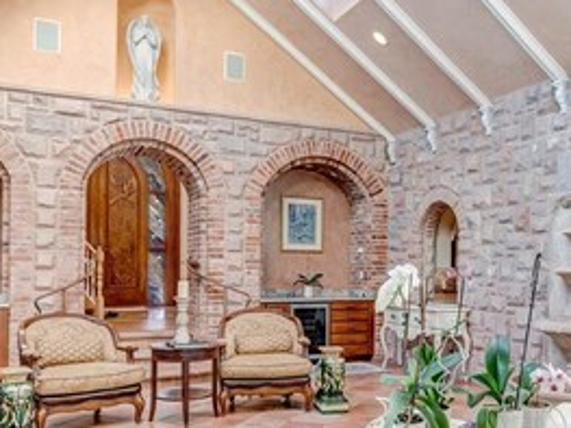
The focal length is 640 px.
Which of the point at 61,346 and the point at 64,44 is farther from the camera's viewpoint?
the point at 64,44

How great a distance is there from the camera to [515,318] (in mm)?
6238

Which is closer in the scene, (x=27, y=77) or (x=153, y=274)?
(x=27, y=77)

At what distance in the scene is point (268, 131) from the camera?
8.34 metres

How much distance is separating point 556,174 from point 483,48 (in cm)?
144

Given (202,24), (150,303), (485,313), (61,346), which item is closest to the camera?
(61,346)

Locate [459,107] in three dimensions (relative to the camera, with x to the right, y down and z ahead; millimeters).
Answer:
(2029, -1218, 7367)

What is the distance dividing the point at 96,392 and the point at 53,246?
8.56ft

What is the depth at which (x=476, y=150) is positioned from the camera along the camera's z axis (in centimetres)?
709

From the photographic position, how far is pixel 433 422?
1776 millimetres

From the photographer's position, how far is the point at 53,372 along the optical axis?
510 cm

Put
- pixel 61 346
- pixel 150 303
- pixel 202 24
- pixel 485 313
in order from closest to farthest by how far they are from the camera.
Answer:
pixel 61 346, pixel 485 313, pixel 202 24, pixel 150 303

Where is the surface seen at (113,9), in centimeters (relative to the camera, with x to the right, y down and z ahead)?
(-189, -229, 794)

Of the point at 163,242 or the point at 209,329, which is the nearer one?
the point at 209,329

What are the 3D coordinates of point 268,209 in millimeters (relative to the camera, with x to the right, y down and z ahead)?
(-196, -34, 8962)

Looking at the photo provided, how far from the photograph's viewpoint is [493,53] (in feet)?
20.4

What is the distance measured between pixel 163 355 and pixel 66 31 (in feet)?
13.5

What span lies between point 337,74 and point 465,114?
1.85m

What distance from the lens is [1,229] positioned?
25.3ft

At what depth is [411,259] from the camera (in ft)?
26.9

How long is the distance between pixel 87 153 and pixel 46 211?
0.78m

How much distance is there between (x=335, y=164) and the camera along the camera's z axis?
8.65 metres

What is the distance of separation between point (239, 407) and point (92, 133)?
142 inches
